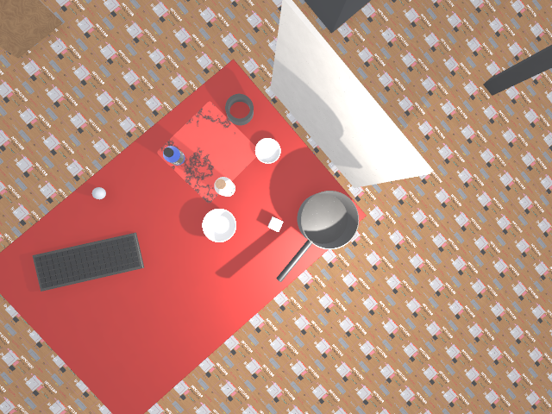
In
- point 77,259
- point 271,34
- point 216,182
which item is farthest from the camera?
point 271,34

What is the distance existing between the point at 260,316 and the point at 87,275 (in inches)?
41.32

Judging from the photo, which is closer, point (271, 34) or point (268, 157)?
point (268, 157)

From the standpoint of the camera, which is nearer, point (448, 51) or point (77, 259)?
point (77, 259)

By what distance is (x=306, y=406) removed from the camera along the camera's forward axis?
1.898 metres

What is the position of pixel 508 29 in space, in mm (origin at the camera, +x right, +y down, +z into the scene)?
(1478, -1127, 1986)

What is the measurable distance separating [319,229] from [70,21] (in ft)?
6.191

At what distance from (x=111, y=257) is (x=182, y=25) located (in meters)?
1.454

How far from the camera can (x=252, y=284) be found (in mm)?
1155

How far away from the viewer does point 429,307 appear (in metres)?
1.951

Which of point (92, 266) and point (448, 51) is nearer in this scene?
point (92, 266)

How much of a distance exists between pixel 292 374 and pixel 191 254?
1.204 meters

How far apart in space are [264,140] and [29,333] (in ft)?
5.886

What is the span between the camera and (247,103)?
1146 millimetres

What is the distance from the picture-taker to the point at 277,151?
1152 mm

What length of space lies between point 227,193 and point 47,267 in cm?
69.3

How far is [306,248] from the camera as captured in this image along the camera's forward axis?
104.9 cm

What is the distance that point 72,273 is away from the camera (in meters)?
1.095

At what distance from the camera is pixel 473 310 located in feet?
6.468

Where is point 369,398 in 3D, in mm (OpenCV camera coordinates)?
(577, 1177, 1925)

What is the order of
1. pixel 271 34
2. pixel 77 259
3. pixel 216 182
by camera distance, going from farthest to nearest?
1. pixel 271 34
2. pixel 77 259
3. pixel 216 182

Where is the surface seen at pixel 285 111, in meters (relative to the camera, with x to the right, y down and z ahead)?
(0.060, -0.576, 1.888)

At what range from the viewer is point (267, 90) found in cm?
188.1
